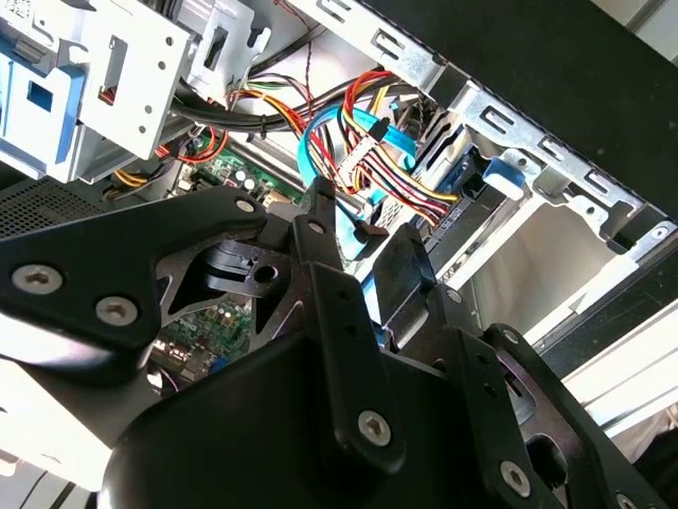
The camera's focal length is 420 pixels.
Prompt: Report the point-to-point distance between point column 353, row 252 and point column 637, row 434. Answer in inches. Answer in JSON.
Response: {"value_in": 30.5}

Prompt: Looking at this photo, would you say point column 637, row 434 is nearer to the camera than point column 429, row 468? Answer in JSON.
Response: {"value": false}

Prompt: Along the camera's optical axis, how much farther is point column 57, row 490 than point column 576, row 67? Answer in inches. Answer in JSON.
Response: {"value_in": 41.2}

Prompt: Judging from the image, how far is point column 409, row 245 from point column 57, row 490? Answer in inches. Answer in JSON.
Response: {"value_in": 58.5}

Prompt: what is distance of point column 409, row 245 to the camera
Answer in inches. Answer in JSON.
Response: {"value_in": 5.6}

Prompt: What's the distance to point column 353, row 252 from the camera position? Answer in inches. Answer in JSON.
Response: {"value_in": 5.7}

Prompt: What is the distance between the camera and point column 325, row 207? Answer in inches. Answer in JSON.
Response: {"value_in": 5.2}

